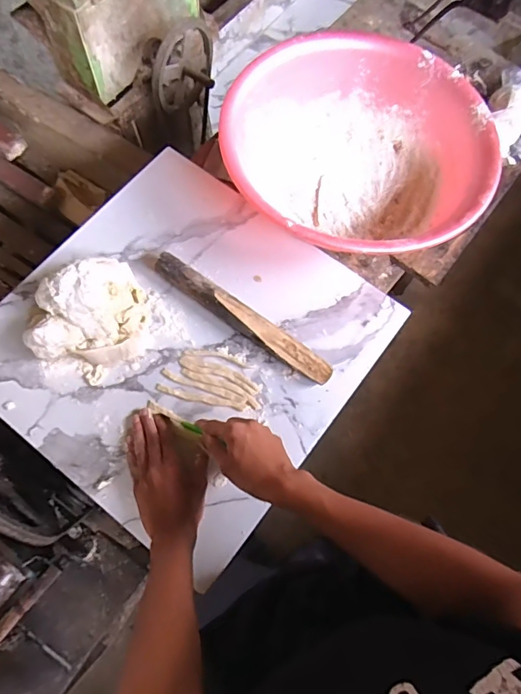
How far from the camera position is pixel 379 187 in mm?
799

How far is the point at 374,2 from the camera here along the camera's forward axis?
37.53 inches

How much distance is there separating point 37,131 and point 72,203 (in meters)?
0.18

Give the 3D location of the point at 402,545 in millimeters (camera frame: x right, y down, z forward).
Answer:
(129, 181, 423)

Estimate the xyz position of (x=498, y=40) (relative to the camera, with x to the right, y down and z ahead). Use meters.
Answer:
(1.001, -1.290, 1.959)

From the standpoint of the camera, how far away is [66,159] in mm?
1185

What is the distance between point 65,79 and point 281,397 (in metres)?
0.89

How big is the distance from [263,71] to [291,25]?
165.8 centimetres

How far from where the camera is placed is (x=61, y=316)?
0.63 m

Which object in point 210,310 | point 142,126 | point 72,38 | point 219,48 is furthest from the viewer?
point 219,48

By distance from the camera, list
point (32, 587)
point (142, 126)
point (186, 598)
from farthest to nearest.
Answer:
point (142, 126), point (32, 587), point (186, 598)

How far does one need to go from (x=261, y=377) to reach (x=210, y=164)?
381 millimetres

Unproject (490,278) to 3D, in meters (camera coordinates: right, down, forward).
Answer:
(0.869, -0.258, 1.756)

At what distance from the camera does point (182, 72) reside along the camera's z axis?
3.408 ft

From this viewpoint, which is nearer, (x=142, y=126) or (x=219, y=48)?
(x=142, y=126)

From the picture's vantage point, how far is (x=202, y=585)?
577mm

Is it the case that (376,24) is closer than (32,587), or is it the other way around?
(32,587)

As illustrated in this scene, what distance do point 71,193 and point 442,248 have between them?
879 millimetres

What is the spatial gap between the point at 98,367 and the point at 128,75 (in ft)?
2.41

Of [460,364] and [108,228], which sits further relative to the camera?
[460,364]

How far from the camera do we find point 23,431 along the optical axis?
0.63m

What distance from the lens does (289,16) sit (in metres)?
2.08

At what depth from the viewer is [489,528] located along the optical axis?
1450 mm
